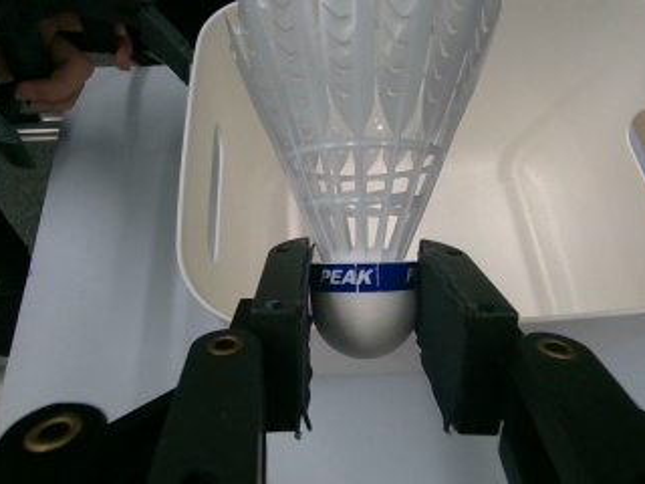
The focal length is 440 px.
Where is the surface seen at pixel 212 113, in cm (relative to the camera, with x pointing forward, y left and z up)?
(23.5, 5.9, 6.9)

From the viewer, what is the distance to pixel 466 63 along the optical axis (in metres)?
0.085

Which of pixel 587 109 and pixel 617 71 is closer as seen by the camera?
pixel 617 71

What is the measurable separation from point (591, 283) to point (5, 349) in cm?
53.9

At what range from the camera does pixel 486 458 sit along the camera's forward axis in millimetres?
271

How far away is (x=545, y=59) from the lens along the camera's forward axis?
0.957ft

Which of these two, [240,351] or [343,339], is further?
[343,339]

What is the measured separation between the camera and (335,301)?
95mm

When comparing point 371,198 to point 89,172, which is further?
point 89,172

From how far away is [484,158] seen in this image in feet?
1.174

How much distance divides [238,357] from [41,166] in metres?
1.312

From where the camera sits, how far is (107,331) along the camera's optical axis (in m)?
0.300

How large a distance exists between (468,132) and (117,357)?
30.4 centimetres

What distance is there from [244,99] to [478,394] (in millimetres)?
244

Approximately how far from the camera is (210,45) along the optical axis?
8.80 inches

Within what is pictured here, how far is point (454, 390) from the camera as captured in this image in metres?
0.078

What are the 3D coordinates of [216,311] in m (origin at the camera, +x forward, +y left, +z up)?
(0.155, 0.038, -0.025)

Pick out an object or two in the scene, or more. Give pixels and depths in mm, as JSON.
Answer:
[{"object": "bin", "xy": [579, 202], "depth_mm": 314}, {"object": "white plastic shuttlecock", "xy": [367, 152], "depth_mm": 87}]
